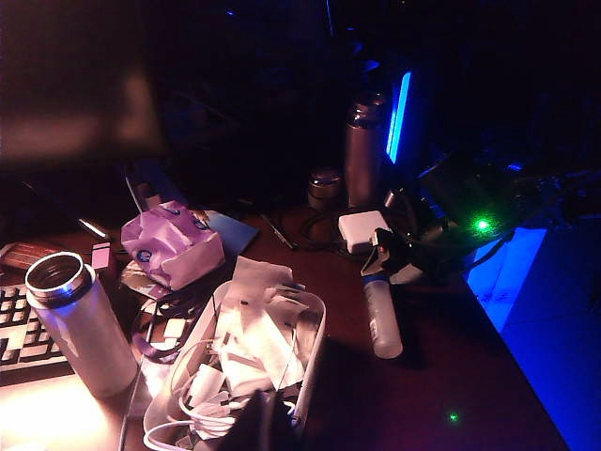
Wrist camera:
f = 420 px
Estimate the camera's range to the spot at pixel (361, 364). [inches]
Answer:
22.6 in
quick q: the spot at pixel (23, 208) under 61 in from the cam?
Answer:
yes
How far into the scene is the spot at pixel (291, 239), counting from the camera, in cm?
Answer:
76.6 cm
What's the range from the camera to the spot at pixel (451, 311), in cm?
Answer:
64.0 cm
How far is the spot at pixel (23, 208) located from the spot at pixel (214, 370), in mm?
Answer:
603 mm
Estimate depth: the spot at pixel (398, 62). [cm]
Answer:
98.7 cm
